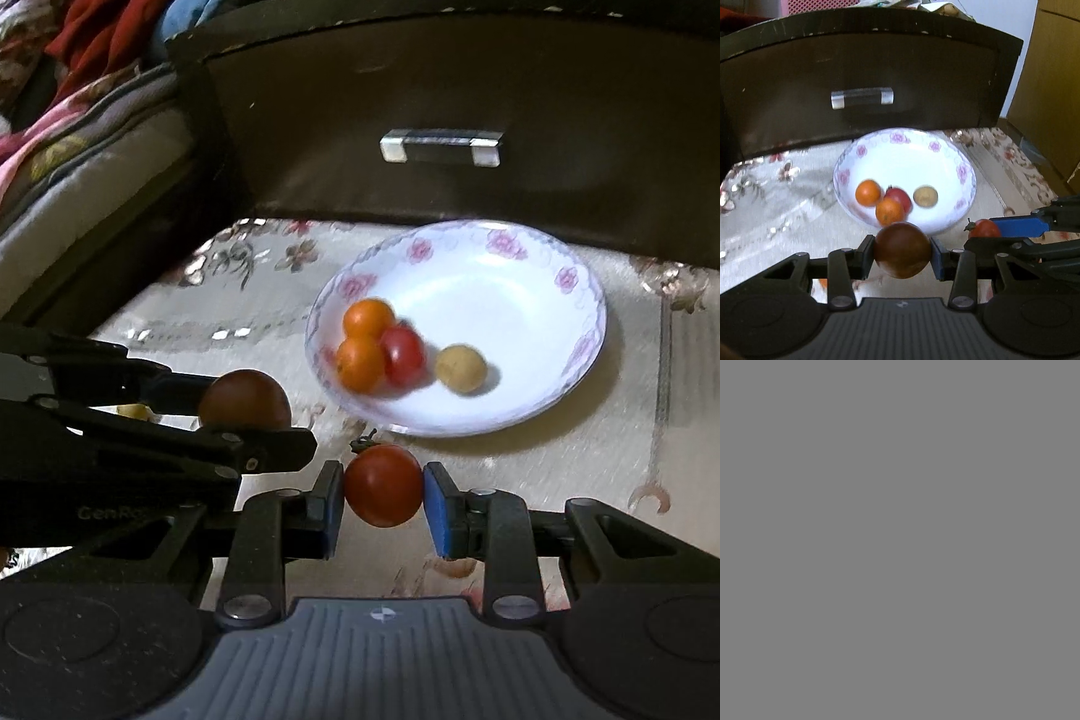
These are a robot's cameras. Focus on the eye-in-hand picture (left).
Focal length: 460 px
Tell me if the tan round fruit at (462, 368) would slide into a 6 centimeters opening without touching the sides. Answer: Yes.
Give the 3D distance separating the small red tomato at (383, 486) and the dark fruit at (245, 400). Answer: Estimated: 7.4 centimeters.
I need the actual distance from the metal handle at (441, 148) to the tan round fruit at (462, 368), not the on-screen one. Answer: The distance is about 16.5 centimeters.
Next: the bowl at (508, 272) or the small red tomato at (383, 486), which is closer to the camera? Answer: That's the small red tomato.
